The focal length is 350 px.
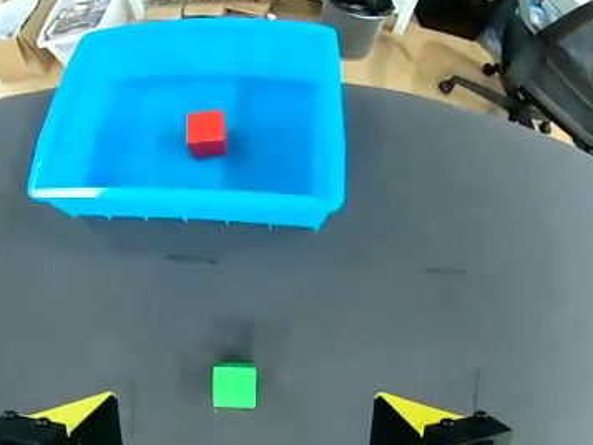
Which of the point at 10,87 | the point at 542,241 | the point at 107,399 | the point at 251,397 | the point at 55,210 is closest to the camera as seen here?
the point at 107,399

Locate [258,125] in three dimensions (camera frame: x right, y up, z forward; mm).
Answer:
(-32, 87, 305)

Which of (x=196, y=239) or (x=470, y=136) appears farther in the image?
(x=470, y=136)

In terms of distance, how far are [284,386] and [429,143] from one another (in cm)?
25.6

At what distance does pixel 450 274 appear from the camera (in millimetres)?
285

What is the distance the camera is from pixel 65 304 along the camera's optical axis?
0.799ft

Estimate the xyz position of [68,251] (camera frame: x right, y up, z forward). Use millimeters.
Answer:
(-194, -19, 256)

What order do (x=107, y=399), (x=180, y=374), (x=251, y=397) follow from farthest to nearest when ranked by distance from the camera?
(x=180, y=374), (x=251, y=397), (x=107, y=399)

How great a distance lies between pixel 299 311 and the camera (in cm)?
26.3

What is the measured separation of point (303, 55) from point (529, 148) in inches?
10.71

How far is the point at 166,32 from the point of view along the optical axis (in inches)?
10.19

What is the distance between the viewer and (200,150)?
0.28 meters

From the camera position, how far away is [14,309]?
0.23 meters

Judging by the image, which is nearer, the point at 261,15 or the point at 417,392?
the point at 417,392

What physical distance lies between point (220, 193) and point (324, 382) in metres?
0.16

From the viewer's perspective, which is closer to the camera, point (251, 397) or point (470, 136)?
point (251, 397)

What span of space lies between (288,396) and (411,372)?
0.10 metres

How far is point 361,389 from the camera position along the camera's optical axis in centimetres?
25.0

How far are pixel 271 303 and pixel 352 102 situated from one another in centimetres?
20.3

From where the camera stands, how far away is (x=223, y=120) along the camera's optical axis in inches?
10.61

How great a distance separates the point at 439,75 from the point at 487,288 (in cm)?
128.9

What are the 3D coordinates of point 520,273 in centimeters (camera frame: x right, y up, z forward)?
(22.2, -4.0, 29.4)

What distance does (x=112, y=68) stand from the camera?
286 mm
